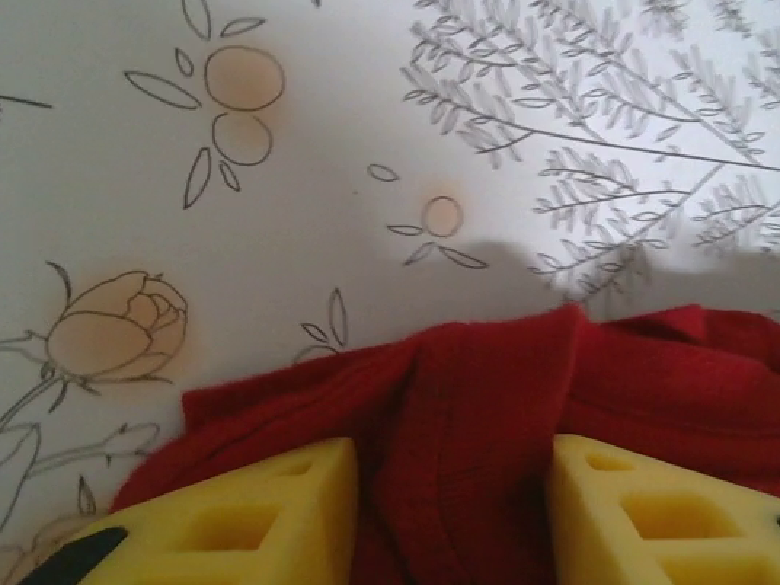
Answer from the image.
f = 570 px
Q1. Hey, is the red t-shirt at (696,399) within 10 centimeters of your fingertips right now?
A1. yes

